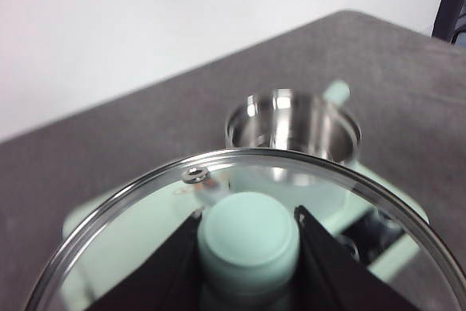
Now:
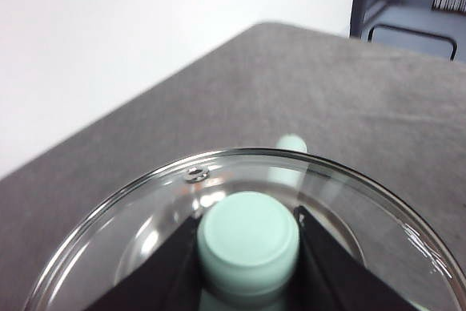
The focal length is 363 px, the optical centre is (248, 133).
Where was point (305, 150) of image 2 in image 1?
[347, 90]
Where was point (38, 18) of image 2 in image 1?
out of view
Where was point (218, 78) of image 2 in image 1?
[299, 48]
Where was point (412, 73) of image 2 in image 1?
[465, 68]
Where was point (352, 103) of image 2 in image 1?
[403, 82]
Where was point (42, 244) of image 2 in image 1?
[167, 128]
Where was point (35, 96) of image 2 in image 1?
[173, 37]
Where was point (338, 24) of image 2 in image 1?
[421, 23]
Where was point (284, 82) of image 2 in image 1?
[351, 58]
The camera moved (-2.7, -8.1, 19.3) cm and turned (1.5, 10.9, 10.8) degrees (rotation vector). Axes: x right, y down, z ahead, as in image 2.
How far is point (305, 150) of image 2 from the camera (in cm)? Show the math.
Match in image 1: (347, 90)
Lens distortion: small
Without the rotation = (347, 90) rotated by (-1.5, -10.9, -10.8) degrees = (267, 90)
Disparity in y = 90 - 150 = -60 px
Pixels from centre = 90 - 133 = -43 px
Depth = (focal length * move down - pixels from centre * move ahead) / disparity = (363 * (-8.1) - (-43) * 19.3) / (-60) = (-2940.3 - (-829.9)) / (-60) = -2110.4 / (-60) = 35.2 cm
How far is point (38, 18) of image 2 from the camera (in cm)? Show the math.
Match in image 1: out of view, so can't triangulate
Depth ~ 48.3 cm
